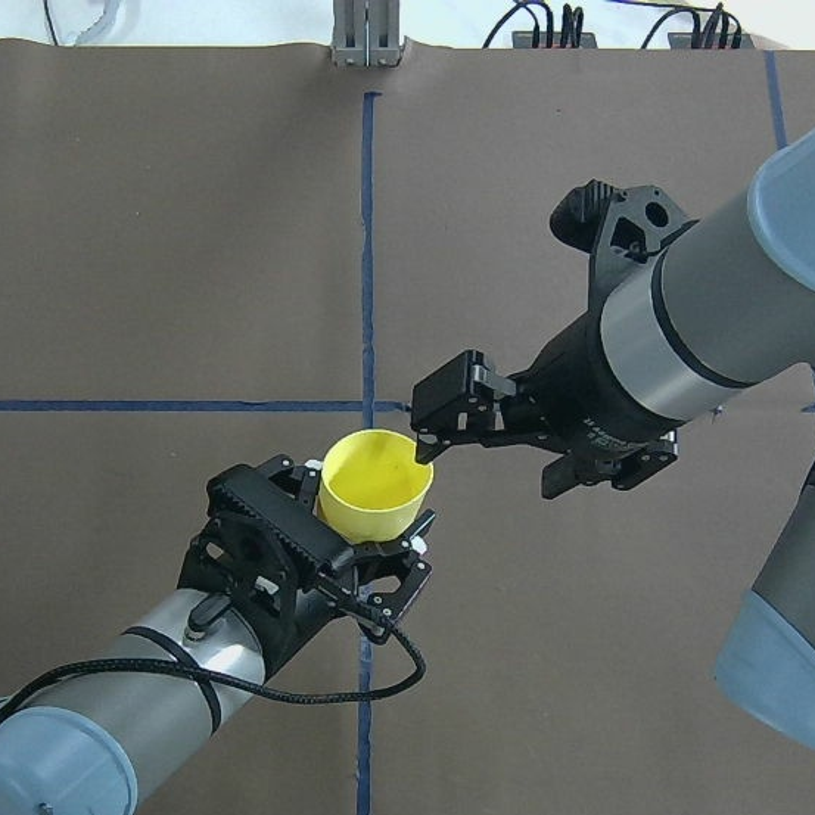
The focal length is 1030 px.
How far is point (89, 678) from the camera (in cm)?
52.2
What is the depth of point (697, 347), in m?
0.445
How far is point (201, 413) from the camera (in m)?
0.894
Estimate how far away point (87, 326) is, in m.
0.925
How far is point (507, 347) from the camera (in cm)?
92.2
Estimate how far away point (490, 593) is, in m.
0.836
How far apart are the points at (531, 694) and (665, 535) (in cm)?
17.9
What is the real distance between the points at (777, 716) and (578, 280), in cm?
58.5
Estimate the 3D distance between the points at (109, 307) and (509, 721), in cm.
50.9
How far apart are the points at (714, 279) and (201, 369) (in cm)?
57.0
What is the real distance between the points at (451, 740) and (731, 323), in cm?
45.6
